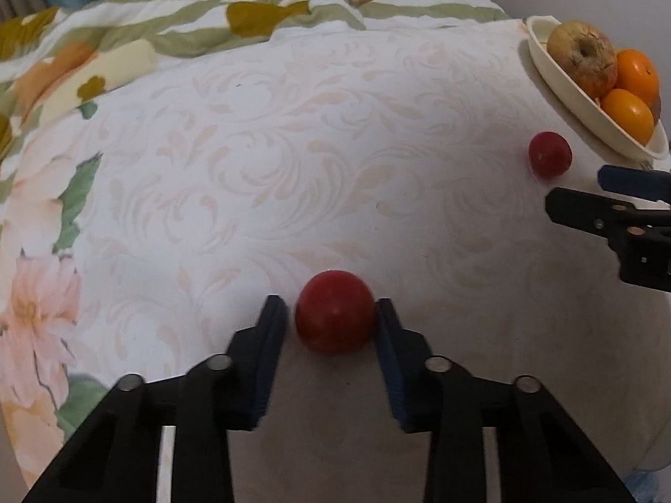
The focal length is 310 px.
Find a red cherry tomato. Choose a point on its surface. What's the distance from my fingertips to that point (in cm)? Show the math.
Where the fingertips would meet: pixel (329, 308), depth ≈ 13.1 cm
Red cherry tomato: pixel (336, 313), depth ≈ 10.3 cm
Ahead = object depth - fingertip depth = 10.3 - 13.1 = -2.8 cm
Right of the fingertips ≈ 0.2 cm
Down from the fingertips ≈ -0.5 cm
Total distance = √(ahead² + right² + down²) = √((-2.8)² + 0.2² + (-0.5)²) = 2.9 cm
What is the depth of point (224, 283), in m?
0.130
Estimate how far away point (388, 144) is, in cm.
16.5
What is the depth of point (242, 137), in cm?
16.4
